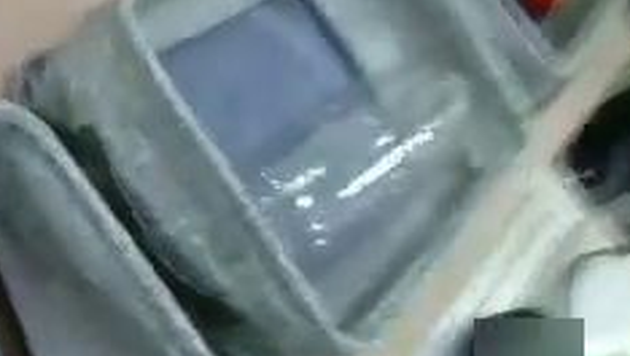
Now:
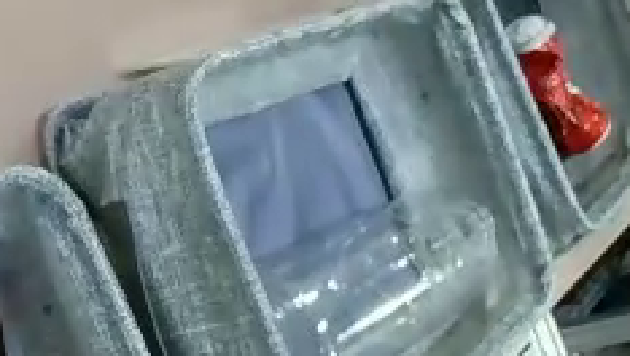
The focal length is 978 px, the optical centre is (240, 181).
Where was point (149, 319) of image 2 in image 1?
[135, 223]
